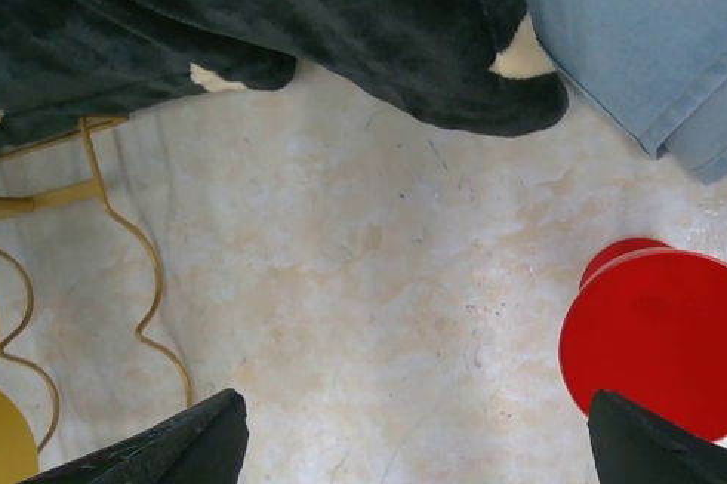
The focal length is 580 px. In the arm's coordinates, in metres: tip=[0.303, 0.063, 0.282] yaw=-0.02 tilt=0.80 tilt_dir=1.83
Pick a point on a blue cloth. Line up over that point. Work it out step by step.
Blue cloth: pixel (723, 62)
Spot straight below the gripper: (530, 309)
Error right in the image ≈ 0.106 m
Error up in the image ≈ 0.143 m
Image right, in the arm's axes = (cos(yaw), sin(yaw)) = (cos(-0.02), sin(-0.02)) = (1.000, -0.020)
Image up, in the arm's axes = (-sin(yaw), cos(yaw)) = (0.020, 1.000)
Move = error right × image right + error up × image up = 0.106 × (1.000, -0.020) + 0.143 × (0.020, 1.000) = (0.109, 0.141) m
Target = tip + move = (0.303, 0.063) + (0.109, 0.141) = (0.412, 0.204) m
Length of the move = √(0.109² + 0.141²) = 0.178 m
Lined up before the move (within 0.02 m)? 0.178 ≥ 0.02, so no
